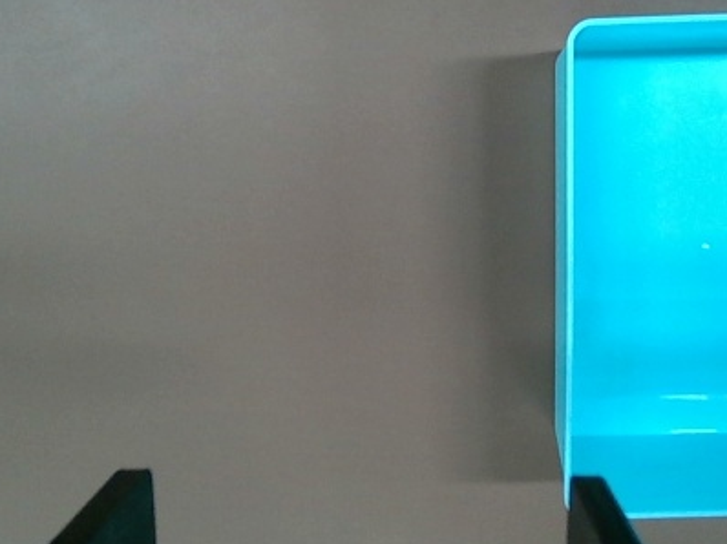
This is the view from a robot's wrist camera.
[request] Depth comparison between the bin at (x=565, y=267) and the point at (x=101, y=13): which is farther?
[reply] the point at (x=101, y=13)
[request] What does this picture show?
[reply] A bright blue plastic container sits at the right edge of a plain grey-brown surface, with two dark gripper fingers reaching in from the bottom of the view.
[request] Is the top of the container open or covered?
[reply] The top of the container is open.
[request] For the log: distance between the bin at (x=565, y=267) and the point at (x=101, y=13)? Round it.
[reply] approx. 0.38 m
